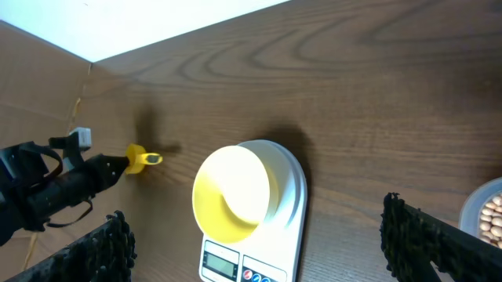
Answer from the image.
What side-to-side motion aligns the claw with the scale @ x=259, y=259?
Right by 13mm.
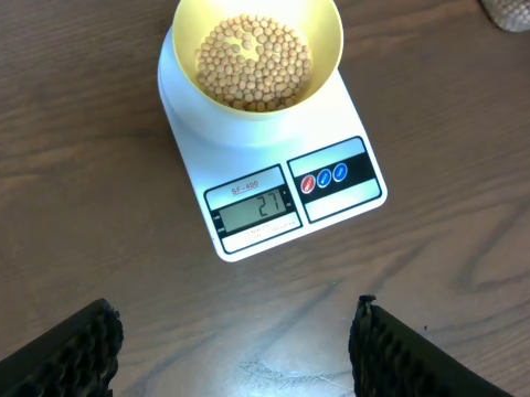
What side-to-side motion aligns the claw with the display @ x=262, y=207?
Right by 19mm.
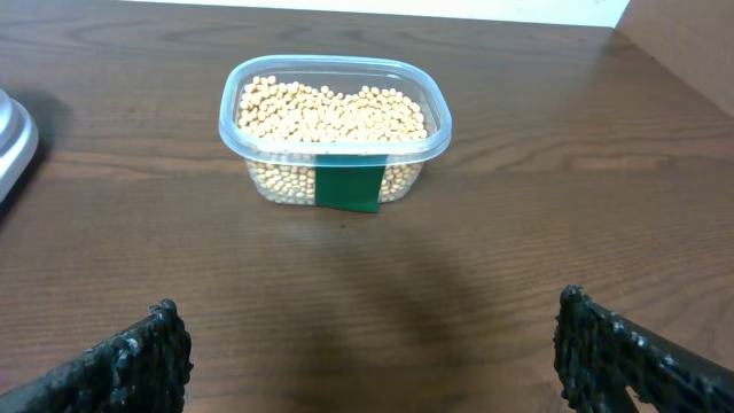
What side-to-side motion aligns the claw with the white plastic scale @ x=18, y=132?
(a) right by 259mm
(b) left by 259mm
(b)
